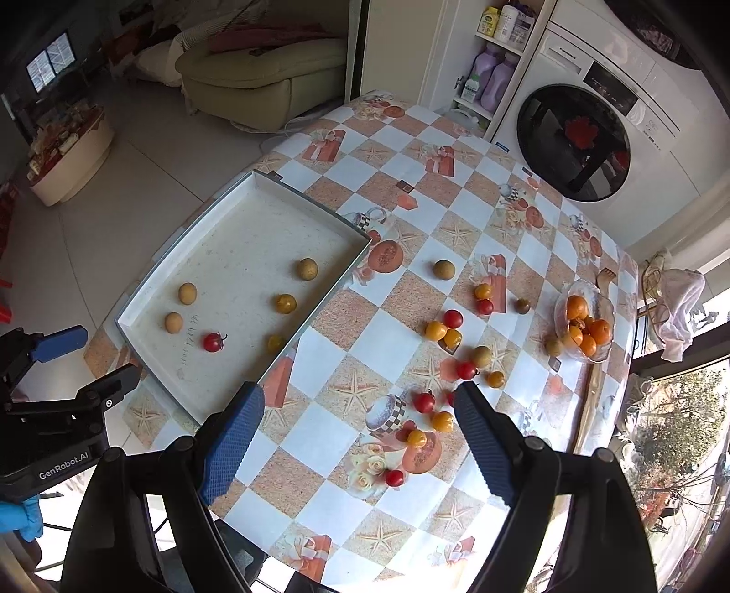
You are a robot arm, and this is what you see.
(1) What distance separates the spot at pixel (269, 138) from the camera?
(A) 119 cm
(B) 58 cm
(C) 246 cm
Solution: A
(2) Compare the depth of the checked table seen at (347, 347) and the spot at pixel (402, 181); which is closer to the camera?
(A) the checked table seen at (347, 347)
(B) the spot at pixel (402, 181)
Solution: A
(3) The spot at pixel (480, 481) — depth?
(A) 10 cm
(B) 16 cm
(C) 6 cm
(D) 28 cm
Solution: D
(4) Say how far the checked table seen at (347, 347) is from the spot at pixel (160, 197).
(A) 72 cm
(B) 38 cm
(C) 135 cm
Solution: C
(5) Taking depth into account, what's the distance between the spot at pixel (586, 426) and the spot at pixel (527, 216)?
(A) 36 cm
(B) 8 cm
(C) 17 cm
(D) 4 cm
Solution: A
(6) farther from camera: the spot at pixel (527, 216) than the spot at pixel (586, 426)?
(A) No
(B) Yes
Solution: B
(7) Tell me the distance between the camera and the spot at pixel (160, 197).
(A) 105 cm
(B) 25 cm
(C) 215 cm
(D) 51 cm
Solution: A
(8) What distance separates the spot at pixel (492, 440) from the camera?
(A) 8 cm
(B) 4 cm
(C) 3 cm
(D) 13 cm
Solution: A
